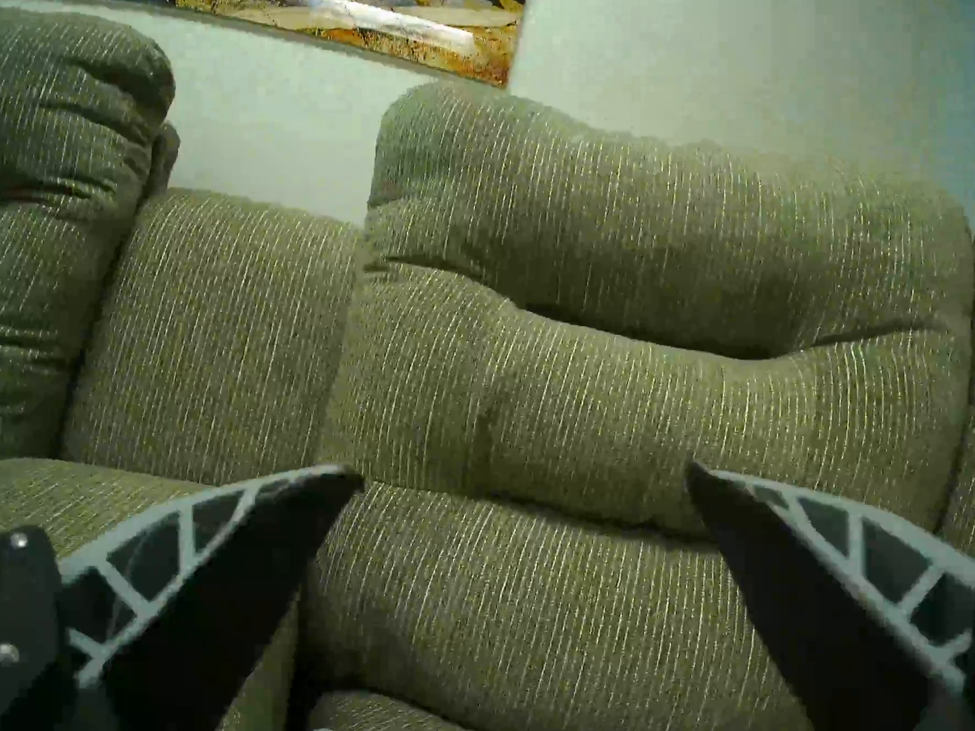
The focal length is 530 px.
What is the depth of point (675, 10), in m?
1.037
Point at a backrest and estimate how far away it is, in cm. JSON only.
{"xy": [587, 310], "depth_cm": 58.3}
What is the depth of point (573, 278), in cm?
57.2
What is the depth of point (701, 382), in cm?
51.7
